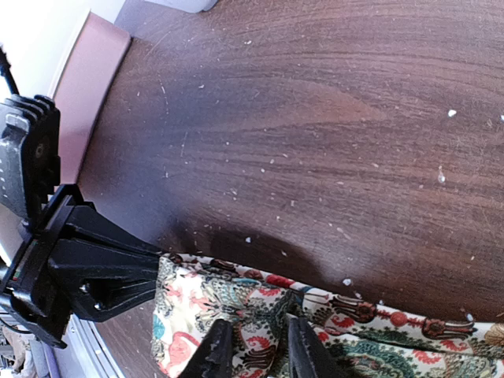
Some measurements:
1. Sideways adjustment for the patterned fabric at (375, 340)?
Just about 4.2 centimetres to the right.
